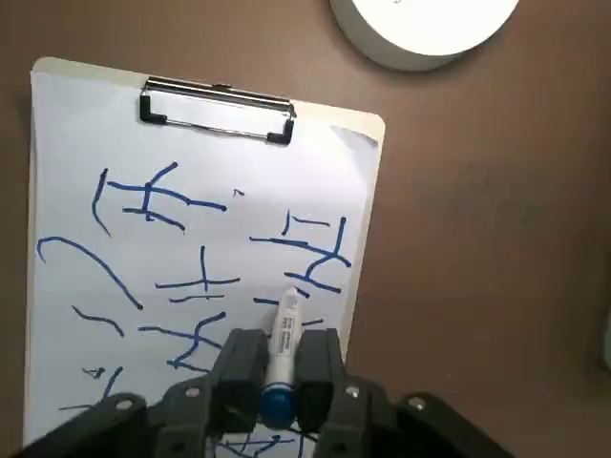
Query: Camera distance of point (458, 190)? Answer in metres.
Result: roughly 0.271 metres
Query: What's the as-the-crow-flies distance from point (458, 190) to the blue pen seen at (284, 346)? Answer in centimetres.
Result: roughly 19.0 centimetres
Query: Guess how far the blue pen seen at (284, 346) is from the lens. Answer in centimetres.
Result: roughly 14.5 centimetres
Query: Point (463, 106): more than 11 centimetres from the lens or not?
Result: yes
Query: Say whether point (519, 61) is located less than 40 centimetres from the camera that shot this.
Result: yes
